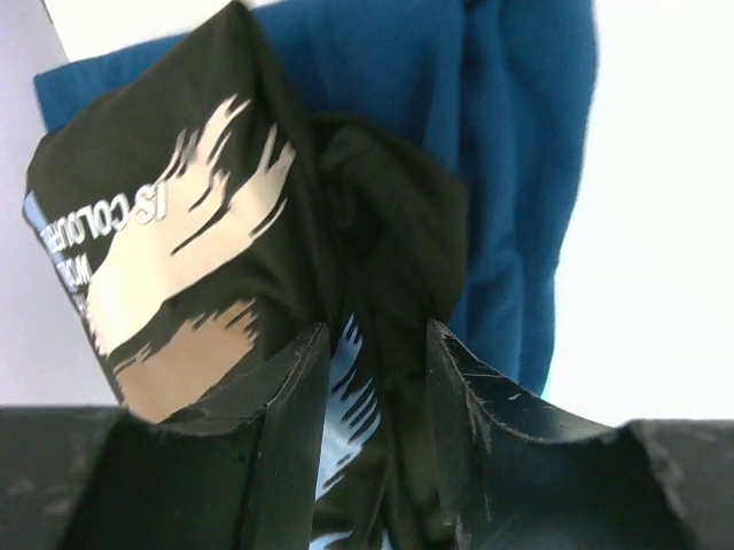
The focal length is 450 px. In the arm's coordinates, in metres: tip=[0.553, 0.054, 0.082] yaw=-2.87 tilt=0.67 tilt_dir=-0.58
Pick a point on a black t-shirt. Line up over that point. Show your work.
Black t-shirt: pixel (210, 220)
Where the gripper would land: (375, 333)
Gap right in the picture: about -0.059 m
Gap up in the picture: about 0.035 m
Picture right, in the arm's axes = (cos(yaw), sin(yaw)) = (cos(-2.87), sin(-2.87)) = (-0.963, -0.268)
Picture up, in the arm's axes = (-sin(yaw), cos(yaw)) = (0.268, -0.963)
Move = gap right * picture right + gap up * picture up = -0.059 * (-0.963, -0.268) + 0.035 * (0.268, -0.963) = (0.066, -0.018) m
New position = tip + move = (0.553, 0.054) + (0.066, -0.018) = (0.619, 0.036) m
Length of the move = sqrt(0.066^2 + (-0.018)^2) = 0.068 m
Lined up already (within 0.02 m)? 0.068 >= 0.02, so no
